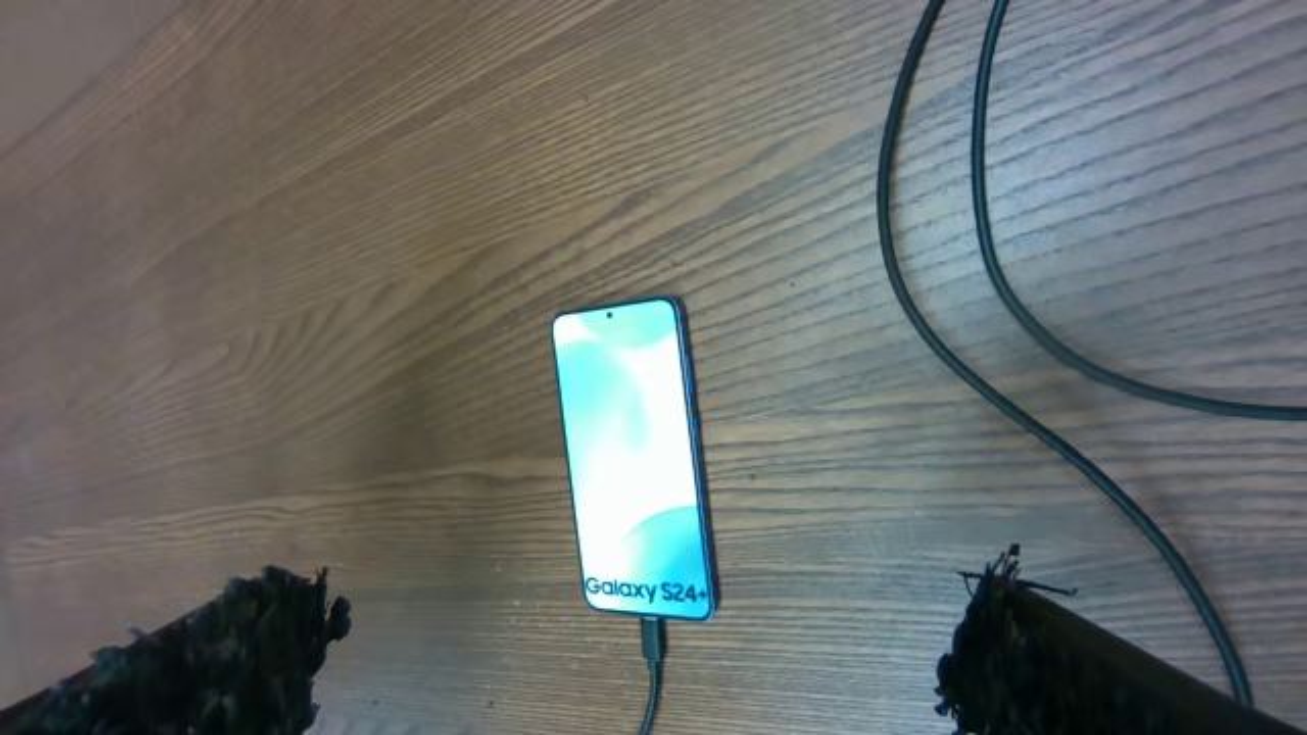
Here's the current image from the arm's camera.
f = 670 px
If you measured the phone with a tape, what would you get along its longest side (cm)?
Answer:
15.7
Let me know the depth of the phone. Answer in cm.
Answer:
33.1
